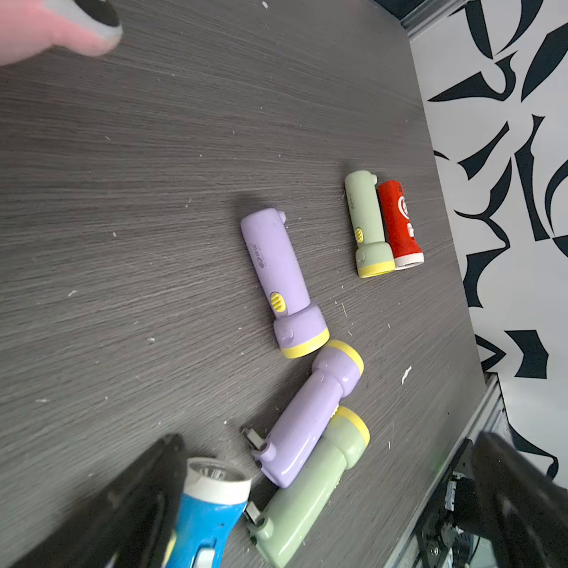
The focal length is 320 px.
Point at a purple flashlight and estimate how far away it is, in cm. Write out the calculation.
Position in the image: (282, 452)
Edge pixels: (260, 464), (361, 358)
Apparent span = sqrt((361 - 260)^2 + (464 - 358)^2) = 146 px
Real span: about 12.1 cm
Depth = focal length * real span / apparent span = 320 * 12.1 / 146 = 26.5 cm
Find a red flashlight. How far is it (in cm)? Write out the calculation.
Position in the image: (408, 253)
Edge pixels: (387, 181), (410, 267)
Apparent span = sqrt((410 - 387)^2 + (267 - 181)^2) = 89 px
Real span: about 12.1 cm
Depth = focal length * real span / apparent span = 320 * 12.1 / 89 = 43.5 cm
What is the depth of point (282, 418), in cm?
26.7
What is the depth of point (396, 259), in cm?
43.0
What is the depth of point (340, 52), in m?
0.46
